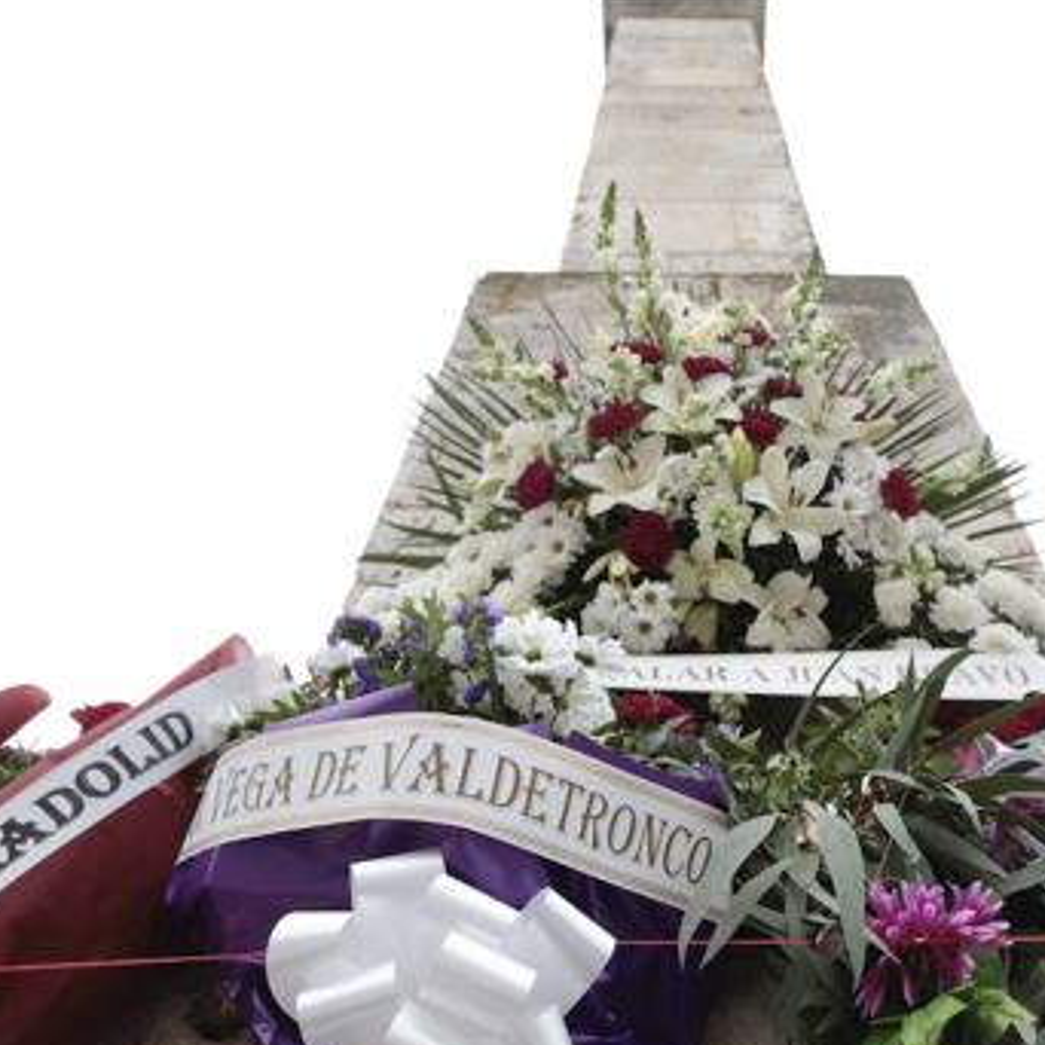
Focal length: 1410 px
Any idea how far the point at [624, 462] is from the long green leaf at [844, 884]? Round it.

It comes to 0.8 m.

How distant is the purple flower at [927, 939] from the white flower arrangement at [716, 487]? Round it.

0.8 m or so.

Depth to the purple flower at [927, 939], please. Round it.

Somewhere near 0.9 m.

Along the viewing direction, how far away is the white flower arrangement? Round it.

1.6 m.

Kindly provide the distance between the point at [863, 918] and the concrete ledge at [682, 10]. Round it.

It comes to 4.6 m.

